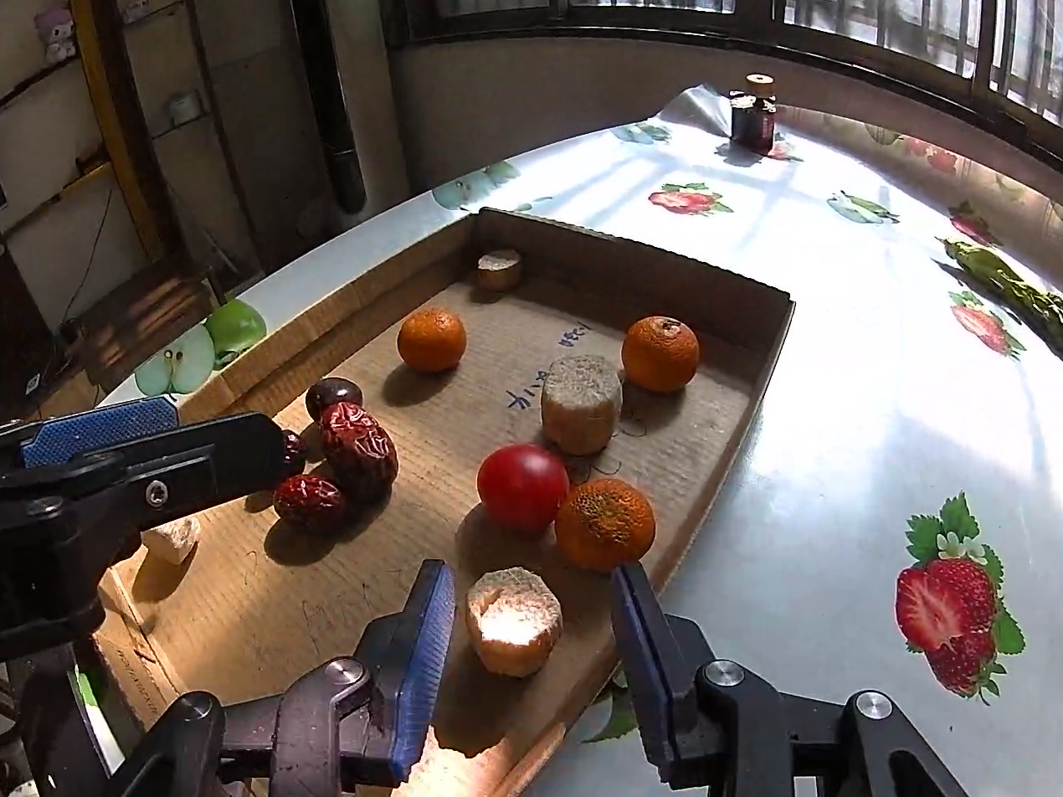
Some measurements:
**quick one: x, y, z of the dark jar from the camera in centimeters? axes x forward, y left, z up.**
[48.7, -26.9, 38.7]

